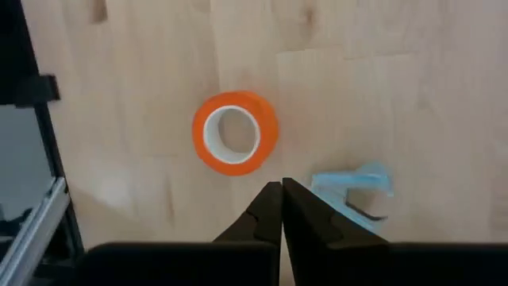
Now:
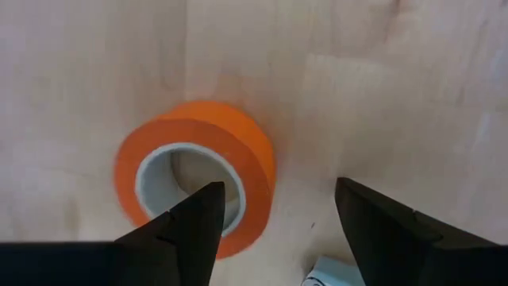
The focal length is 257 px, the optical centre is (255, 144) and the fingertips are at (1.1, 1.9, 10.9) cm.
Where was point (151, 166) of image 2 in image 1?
[210, 122]
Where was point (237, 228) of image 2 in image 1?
[256, 151]
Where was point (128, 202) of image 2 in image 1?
[200, 148]
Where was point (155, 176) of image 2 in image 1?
[212, 134]
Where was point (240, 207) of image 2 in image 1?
[256, 140]
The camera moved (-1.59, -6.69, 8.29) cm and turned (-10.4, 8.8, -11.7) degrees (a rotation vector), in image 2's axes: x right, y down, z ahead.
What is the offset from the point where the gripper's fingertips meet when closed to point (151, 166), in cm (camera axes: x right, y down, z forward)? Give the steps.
In image 1: (210, 122)
Lens distortion: small
Corrected for the turn = (210, 122) rotated by (10.4, -8.8, 11.7) degrees = (176, 58)
Parallax in y = 58 - 166 = -108 px
Pixels from centre = 58 - 144 = -86 px
Depth = (focal length × move down - pixels from centre × move ahead) / parallax = (257 × (-6.69) - (-86) × 8.29) / (-108) = (-1719.33 - (-712.94)) / (-108) = -1006.39 / (-108) = 9.3 cm
Right of the camera = (x - centre x) × depth / focal length = (151 - 255) × 9.3 / 257 = -3.8 cm
Down from the camera = (y - centre y) × depth / focal length = (166 - 144) × 9.3 / 257 = 0.8 cm
Offset = (right, down, depth) - fingertips = (-3.8, 0.8, 9.3) - (1.1, 1.9, 10.9) = (-4.9, -1.1, -1.6) cm
Between the fingers? maybe
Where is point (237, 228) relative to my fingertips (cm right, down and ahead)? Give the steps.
In image 1: (256, 151)
Lens distortion: small
Corrected for the turn = (256, 151) rotated by (10.4, -8.8, 11.7) degrees = (220, 100)
Parallax in y = 100 - 228 = -128 px
Pixels from centre = 100 - 144 = -44 px
Depth = (focal length × move down - pixels from centre × move ahead) / parallax = (257 × (-6.69) - (-44) × 8.29) / (-128) = (-1719.33 - (-364.76)) / (-128) = -1354.57 / (-128) = 10.6 cm
Right of the camera = (x - centre x) × depth / focal length = (237 - 255) × 10.6 / 257 = -0.7 cm
Down from the camera = (y - centre y) × depth / focal length = (228 - 144) × 10.6 / 257 = 3.5 cm
Offset = (right, down, depth) - fingertips = (-0.7, 3.5, 10.6) - (1.1, 1.9, 10.9) = (-1.8, 1.6, -0.3) cm
Between the fingers? maybe
